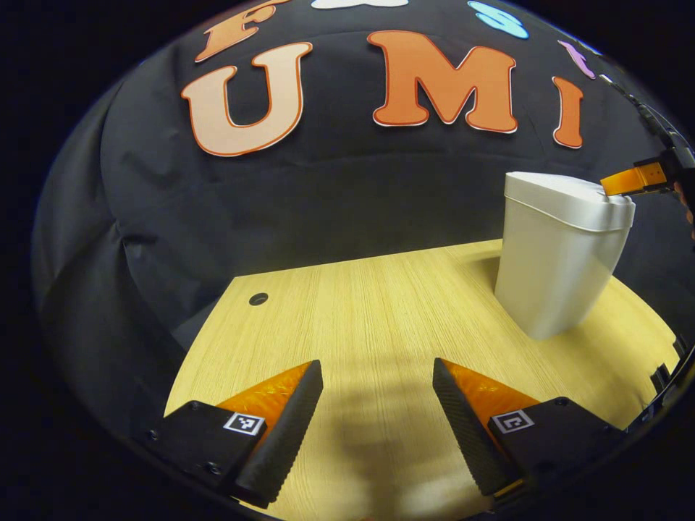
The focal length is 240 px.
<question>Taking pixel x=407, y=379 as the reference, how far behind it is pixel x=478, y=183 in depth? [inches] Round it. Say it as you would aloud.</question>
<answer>Seven inches.</answer>
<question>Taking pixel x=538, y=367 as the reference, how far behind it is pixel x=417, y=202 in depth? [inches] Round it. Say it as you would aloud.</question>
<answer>Eleven inches.</answer>
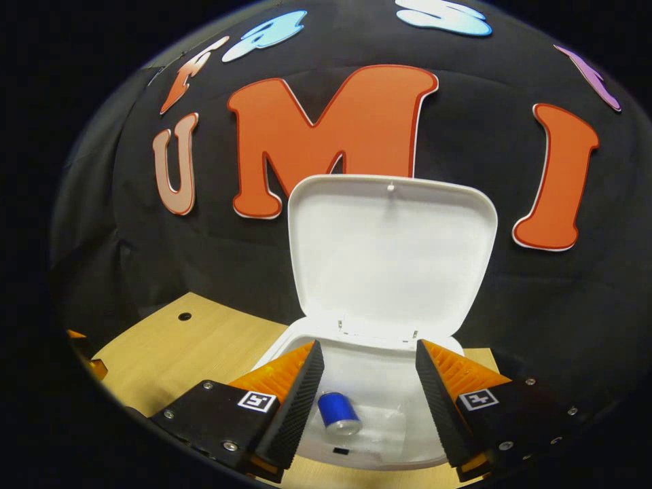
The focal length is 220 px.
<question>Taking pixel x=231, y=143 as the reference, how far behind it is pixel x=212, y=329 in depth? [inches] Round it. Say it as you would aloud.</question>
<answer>Nine inches.</answer>
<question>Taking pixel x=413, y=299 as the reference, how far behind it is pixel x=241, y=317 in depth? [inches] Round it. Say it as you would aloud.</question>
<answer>Seventeen inches.</answer>
